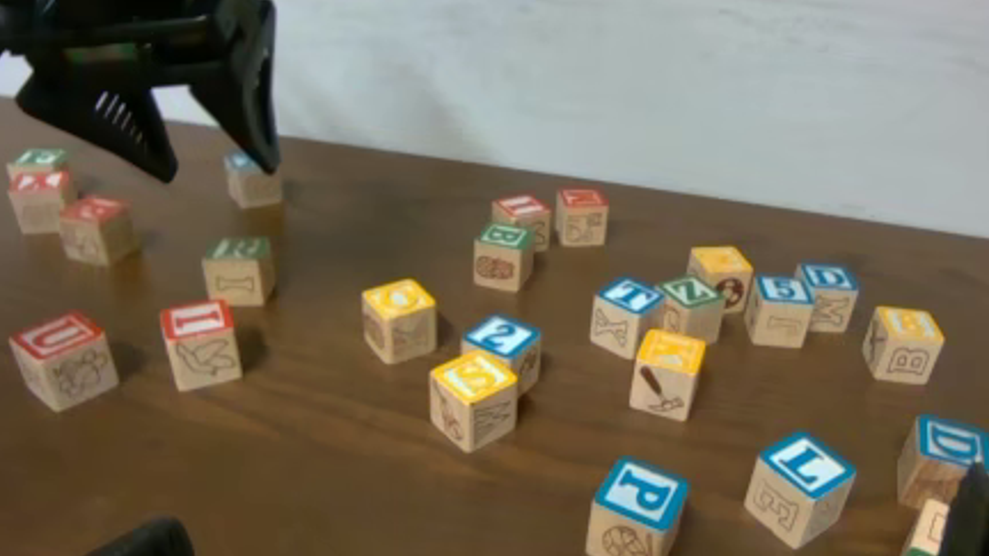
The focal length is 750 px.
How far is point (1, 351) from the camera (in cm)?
37.5
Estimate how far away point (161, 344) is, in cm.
38.9
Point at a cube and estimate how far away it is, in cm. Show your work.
Pixel: (635, 515)
Edges: (593, 500), (676, 534)
Apparent size = √((676 − 593)² + (534 − 500)²) = 90 px
Physical size ≈ 3.3 cm
Depth = focal length × physical size / apparent size = 750 × 3.3 / 90 = 27.5 cm
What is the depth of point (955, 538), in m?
0.097
